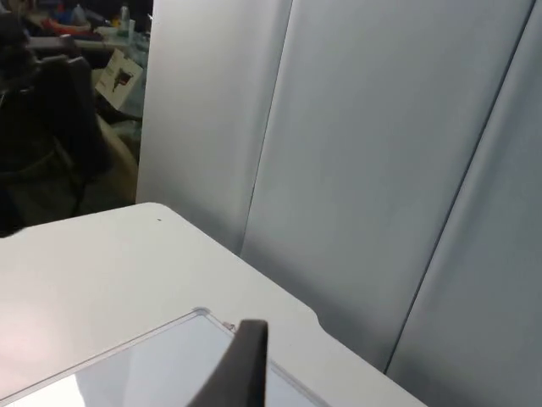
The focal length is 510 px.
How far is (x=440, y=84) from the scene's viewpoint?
746 millimetres

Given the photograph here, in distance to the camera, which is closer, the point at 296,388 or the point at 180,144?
the point at 296,388

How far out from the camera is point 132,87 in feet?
6.88

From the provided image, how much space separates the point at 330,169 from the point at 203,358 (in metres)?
0.39

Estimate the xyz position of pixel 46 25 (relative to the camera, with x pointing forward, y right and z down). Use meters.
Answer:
(3.199, -1.374, -1.183)

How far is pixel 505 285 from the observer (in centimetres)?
73.7

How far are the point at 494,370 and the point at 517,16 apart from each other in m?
0.50

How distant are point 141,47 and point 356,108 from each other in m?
1.76

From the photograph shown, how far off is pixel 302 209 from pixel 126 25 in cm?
294.0

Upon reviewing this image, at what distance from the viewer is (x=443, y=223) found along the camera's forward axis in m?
0.79

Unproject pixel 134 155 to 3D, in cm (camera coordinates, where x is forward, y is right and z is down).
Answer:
(200.3, -52.6, -24.4)

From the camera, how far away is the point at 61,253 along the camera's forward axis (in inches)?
36.73

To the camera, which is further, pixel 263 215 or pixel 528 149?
pixel 263 215

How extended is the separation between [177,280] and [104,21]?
3.03 meters

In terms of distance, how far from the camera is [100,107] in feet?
7.16

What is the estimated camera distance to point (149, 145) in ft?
4.24

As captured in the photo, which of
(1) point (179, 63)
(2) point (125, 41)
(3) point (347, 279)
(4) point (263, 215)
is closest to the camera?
(3) point (347, 279)

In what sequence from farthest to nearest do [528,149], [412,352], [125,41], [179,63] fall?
[125,41], [179,63], [412,352], [528,149]

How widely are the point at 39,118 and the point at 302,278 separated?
2.383ft

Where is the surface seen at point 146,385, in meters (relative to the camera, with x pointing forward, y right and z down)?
(0.698, -0.165, 0.224)

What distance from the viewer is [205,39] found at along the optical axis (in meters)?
1.07

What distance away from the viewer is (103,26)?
3454 millimetres

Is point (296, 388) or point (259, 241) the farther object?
point (259, 241)
